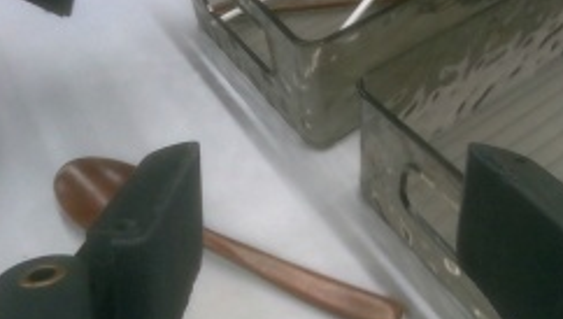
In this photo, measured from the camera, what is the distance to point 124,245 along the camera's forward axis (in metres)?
0.065

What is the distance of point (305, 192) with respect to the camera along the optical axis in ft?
0.863

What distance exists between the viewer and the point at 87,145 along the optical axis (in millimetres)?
297

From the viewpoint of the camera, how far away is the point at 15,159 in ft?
0.968

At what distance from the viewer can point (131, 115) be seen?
12.12 inches

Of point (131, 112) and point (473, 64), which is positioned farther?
point (131, 112)

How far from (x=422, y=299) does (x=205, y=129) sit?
0.151m

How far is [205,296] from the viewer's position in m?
0.234

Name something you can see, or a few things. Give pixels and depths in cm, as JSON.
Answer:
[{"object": "handle", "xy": [305, 282], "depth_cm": 22.5}]

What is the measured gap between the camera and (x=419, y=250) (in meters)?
0.224

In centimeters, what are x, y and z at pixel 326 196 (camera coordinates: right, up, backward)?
(2.3, -1.9, -26.0)

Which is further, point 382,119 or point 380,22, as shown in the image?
point 380,22

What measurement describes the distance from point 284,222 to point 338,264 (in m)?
0.035

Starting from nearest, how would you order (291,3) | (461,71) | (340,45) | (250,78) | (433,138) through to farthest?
(340,45), (461,71), (433,138), (250,78), (291,3)

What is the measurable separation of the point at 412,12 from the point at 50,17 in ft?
0.909

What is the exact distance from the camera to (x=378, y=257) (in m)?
0.237

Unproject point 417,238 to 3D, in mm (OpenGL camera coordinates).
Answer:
(59, -34, -221)

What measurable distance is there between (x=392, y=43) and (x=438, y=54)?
2.6 cm
